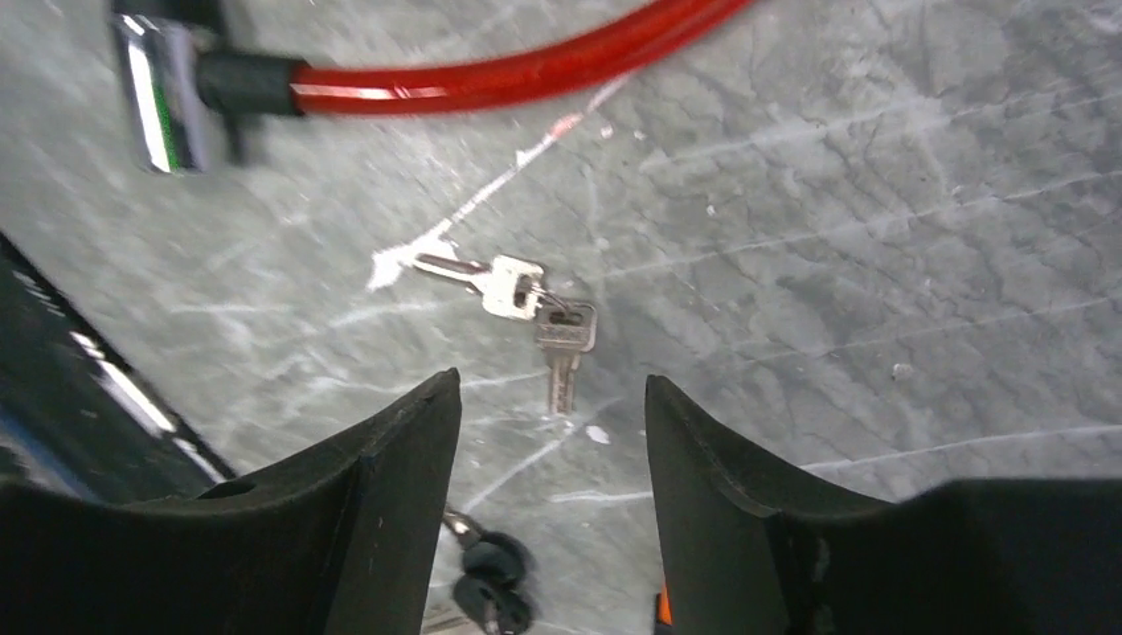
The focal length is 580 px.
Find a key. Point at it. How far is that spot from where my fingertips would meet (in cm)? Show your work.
Where the fingertips would meet: pixel (549, 387), depth ≈ 14.9 cm
Key: pixel (504, 281), depth ≈ 18.0 cm
Forward = object depth - fingertip depth = 18.0 - 14.9 = 3.1 cm
Right of the fingertips ≈ -1.5 cm
Down from the fingertips ≈ -2.9 cm
Straight-line distance = √(forward² + right² + down²) = √(3.1² + (-1.5)² + (-2.9)²) = 4.5 cm
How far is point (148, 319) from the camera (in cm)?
20.8
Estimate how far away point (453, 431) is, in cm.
14.0
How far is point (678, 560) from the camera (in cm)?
9.8
